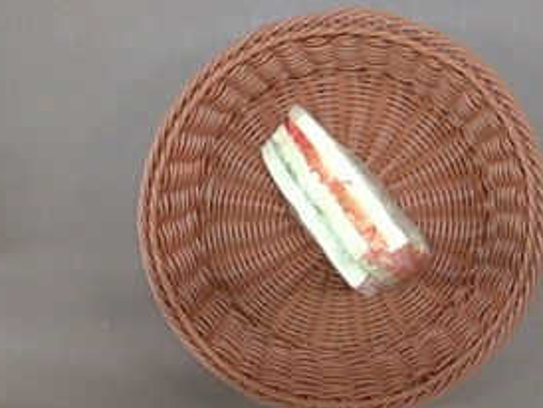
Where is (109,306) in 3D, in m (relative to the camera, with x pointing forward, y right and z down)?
(0.622, -0.130, 0.083)

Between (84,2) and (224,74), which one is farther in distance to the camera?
(84,2)

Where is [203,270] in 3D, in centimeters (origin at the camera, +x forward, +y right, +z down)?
(59.6, -5.3, 5.2)

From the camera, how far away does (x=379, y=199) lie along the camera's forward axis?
0.492m

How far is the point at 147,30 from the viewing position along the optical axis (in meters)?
0.596

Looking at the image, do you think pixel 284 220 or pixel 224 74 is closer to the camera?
pixel 224 74

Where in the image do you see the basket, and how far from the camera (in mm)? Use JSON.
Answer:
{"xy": [203, 256], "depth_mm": 597}

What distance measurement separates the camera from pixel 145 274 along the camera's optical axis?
0.617 metres

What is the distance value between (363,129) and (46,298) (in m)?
0.287

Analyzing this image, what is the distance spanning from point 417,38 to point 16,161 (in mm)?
320

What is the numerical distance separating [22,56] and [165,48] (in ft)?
0.363

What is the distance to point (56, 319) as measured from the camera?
626 millimetres

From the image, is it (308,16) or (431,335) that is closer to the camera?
(308,16)

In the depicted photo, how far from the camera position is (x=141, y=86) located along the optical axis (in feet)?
1.972

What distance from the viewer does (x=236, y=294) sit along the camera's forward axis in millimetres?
602

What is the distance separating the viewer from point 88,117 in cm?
60.6

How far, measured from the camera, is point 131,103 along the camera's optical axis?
0.603m

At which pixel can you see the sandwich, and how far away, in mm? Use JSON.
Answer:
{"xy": [341, 203], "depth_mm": 497}

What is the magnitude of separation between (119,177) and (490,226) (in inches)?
11.33
